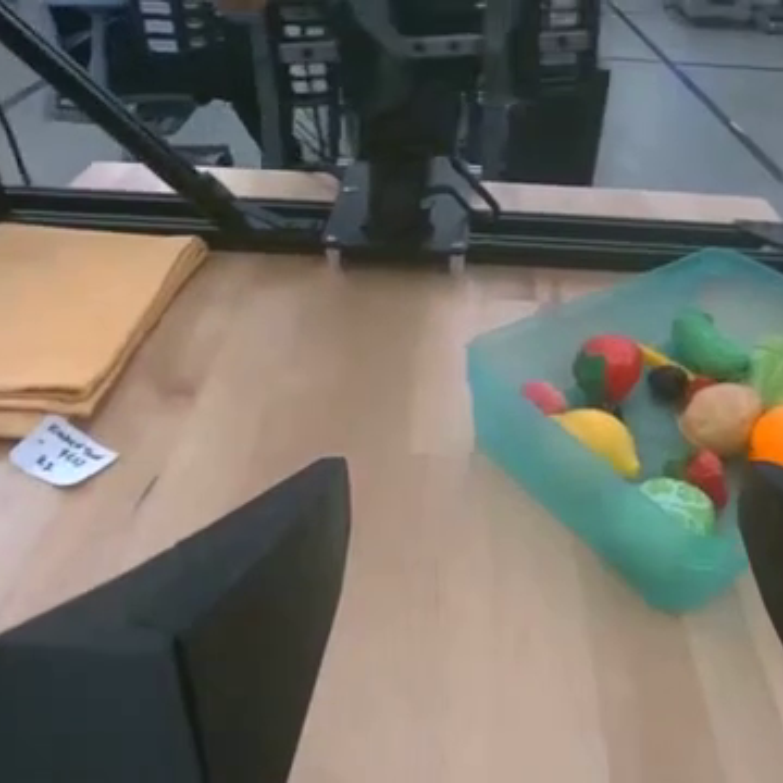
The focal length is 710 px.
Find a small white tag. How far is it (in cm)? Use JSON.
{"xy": [57, 455], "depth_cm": 40.7}
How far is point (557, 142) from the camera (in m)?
2.428
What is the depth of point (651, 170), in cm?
296.4
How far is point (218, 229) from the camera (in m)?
0.613
